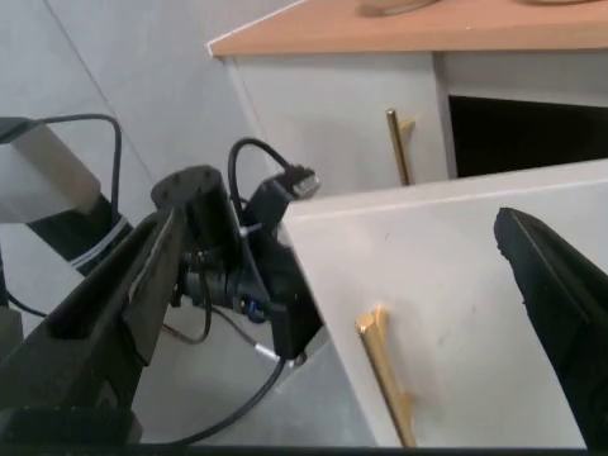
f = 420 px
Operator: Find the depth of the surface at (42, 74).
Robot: 576 mm
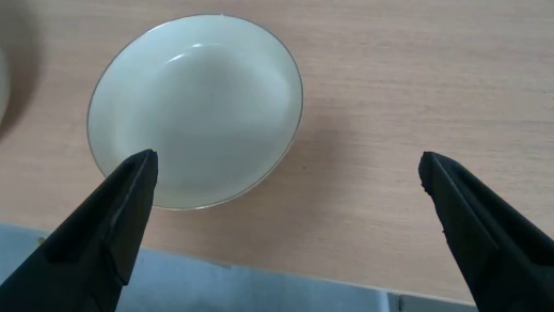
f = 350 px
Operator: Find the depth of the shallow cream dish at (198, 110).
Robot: 250 mm
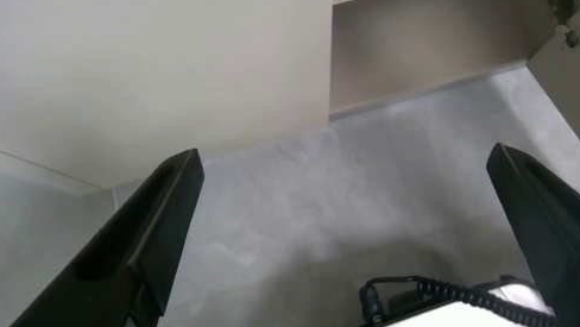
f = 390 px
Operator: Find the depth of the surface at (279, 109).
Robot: 560 mm
